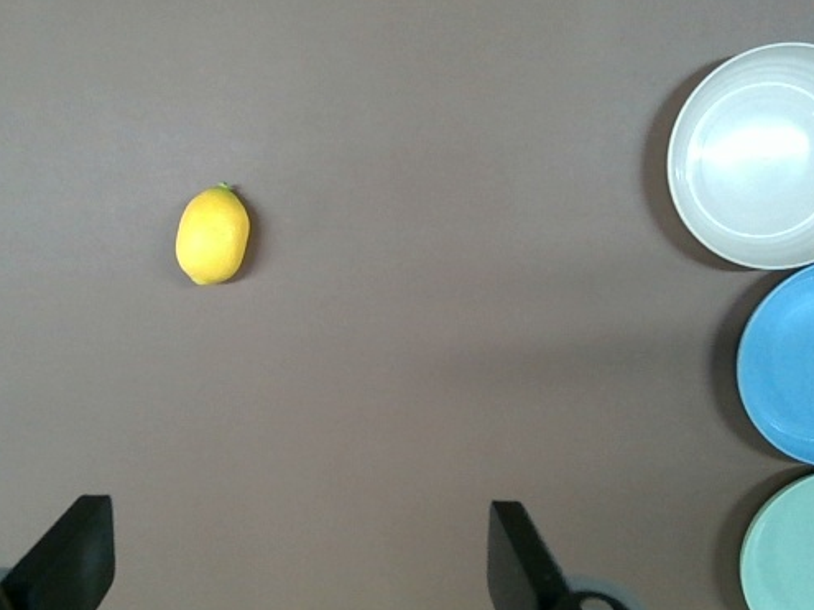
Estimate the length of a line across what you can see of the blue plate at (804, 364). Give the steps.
Physical size ≈ 17.8 cm
Edge pixels: (799, 272), (799, 459)
Size in pixels = 459 - 272 = 187 px
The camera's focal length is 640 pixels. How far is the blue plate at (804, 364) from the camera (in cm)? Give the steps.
Depth = focal length × physical size / size in pixels = 640 × 17.8 / 187 = 60.9 cm
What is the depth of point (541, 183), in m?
0.594
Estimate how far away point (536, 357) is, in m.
0.614
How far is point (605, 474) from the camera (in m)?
0.626
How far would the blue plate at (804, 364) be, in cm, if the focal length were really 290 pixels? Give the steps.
Depth = focal length × physical size / size in pixels = 290 × 17.8 / 187 = 27.6 cm
